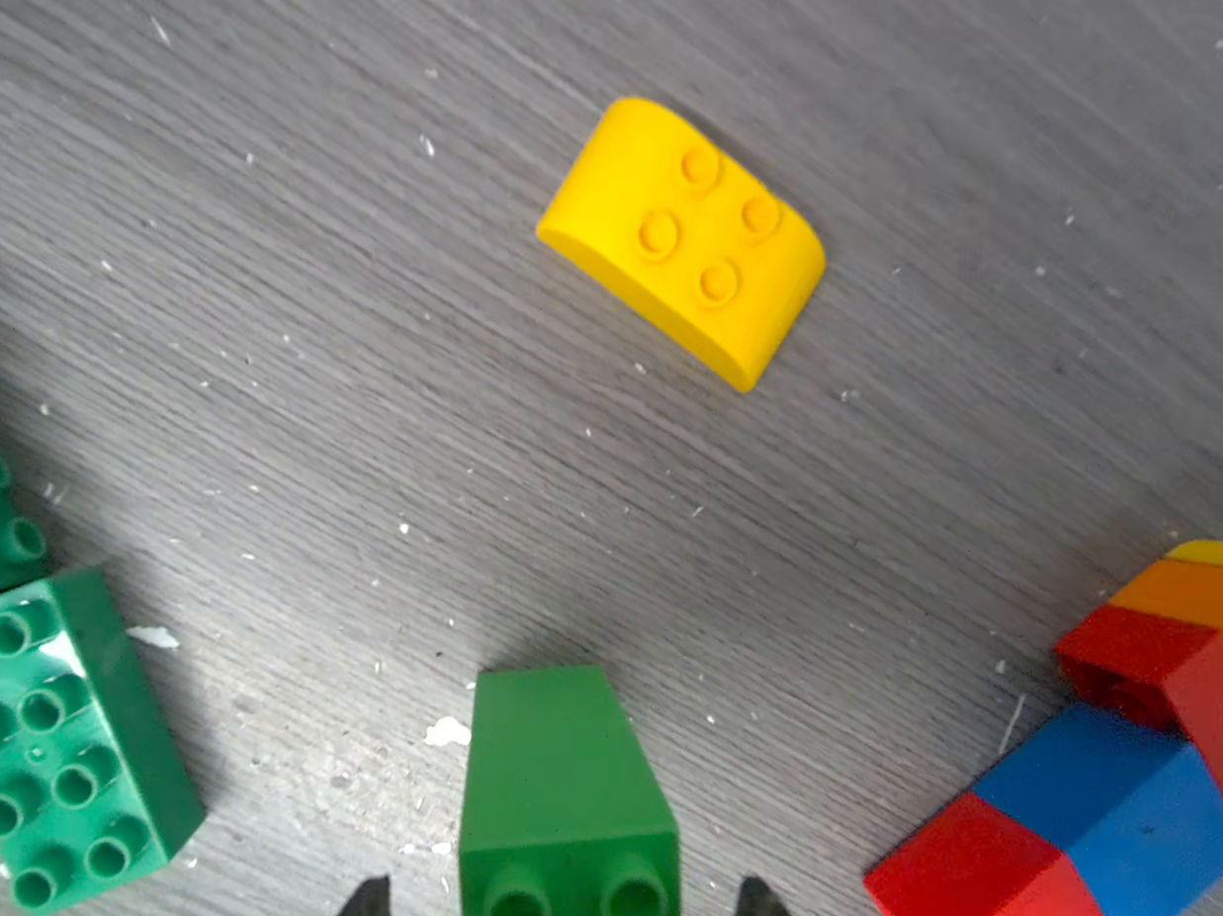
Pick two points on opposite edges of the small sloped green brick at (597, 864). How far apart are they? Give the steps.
Physical size ≈ 3.0 cm
Edge pixels: (459, 873), (680, 860)
Size in pixels = sqrt((680 - 459)^2 + (873 - 860)^2) = 221 px
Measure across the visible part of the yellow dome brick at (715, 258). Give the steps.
Physical size ≈ 5.8 cm
Edge pixels: (580, 155), (796, 320)
Size in pixels = sqrt((796 - 580)^2 + (320 - 155)^2) = 272 px
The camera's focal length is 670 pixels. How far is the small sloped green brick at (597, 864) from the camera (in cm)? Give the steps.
Depth = focal length * physical size / size in pixels = 670 * 3.0 / 221 = 9.1 cm
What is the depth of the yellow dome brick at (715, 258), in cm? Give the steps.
Depth = focal length * physical size / size in pixels = 670 * 5.8 / 272 = 14.3 cm
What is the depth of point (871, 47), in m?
0.159
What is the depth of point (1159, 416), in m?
0.174
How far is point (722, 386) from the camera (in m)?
0.163
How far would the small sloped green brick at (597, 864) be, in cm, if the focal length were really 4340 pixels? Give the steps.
Depth = focal length * physical size / size in pixels = 4340 * 3.0 / 221 = 58.9 cm
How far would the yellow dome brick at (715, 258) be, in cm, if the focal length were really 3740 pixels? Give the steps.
Depth = focal length * physical size / size in pixels = 3740 * 5.8 / 272 = 79.8 cm
